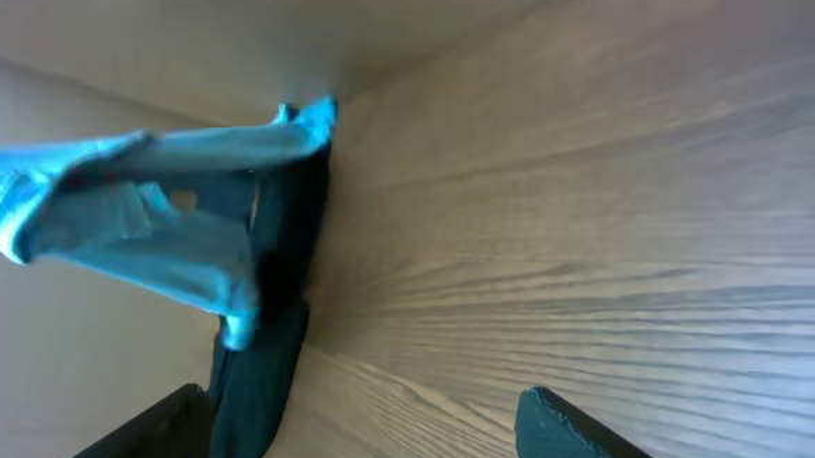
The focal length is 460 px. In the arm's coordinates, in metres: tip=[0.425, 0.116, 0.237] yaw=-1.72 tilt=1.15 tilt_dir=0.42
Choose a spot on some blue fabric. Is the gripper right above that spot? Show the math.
Blue fabric: pixel (66, 202)
Spot straight below the gripper: (726, 443)
Offset right in the picture ≈ -0.290 m
Offset up in the picture ≈ 0.163 m
Picture right, in the arm's axes = (cos(yaw), sin(yaw)) = (cos(-1.72), sin(-1.72)) = (-0.149, -0.989)
Picture up, in the arm's axes = (-sin(yaw), cos(yaw)) = (0.989, -0.149)
Move = offset right × picture right + offset up × picture up = -0.290 × (-0.149, -0.989) + 0.163 × (0.989, -0.149) = (0.204, 0.263) m
Goal = tip + move = (0.425, 0.116) + (0.204, 0.263) = (0.629, 0.379) m
Length of the move = √(0.204² + 0.263²) = 0.333 m
Lined up (within 0.02 m)? 0.333 ≥ 0.02, so no
